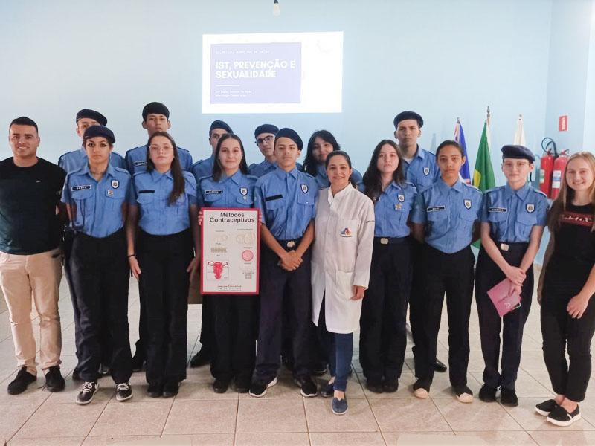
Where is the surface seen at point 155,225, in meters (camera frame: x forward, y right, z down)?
(2.63, -0.84, 0.02)

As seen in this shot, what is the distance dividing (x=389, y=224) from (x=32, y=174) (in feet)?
7.33

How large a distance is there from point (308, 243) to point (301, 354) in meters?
0.73

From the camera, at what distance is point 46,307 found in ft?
9.29

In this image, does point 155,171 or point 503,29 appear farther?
point 503,29

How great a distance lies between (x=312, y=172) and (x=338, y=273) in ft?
3.04

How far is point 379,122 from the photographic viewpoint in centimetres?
600

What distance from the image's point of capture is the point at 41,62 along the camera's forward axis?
19.9 ft

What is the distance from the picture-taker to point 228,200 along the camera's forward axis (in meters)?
2.78

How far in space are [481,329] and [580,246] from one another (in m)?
0.74

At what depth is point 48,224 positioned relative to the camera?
109 inches

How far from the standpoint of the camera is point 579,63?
17.8ft

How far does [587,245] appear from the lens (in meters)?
2.36

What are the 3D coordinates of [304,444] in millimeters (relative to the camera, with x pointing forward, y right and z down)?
(2277, 36, 1140)

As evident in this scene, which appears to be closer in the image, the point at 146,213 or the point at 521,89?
the point at 146,213

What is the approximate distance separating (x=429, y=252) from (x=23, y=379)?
2.72 meters

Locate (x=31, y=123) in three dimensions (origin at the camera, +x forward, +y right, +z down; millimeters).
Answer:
(2768, -1660, -624)

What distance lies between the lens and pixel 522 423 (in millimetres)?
2496

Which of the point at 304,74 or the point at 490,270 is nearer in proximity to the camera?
the point at 490,270

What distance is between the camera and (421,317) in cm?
284

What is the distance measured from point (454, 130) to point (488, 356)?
13.1ft
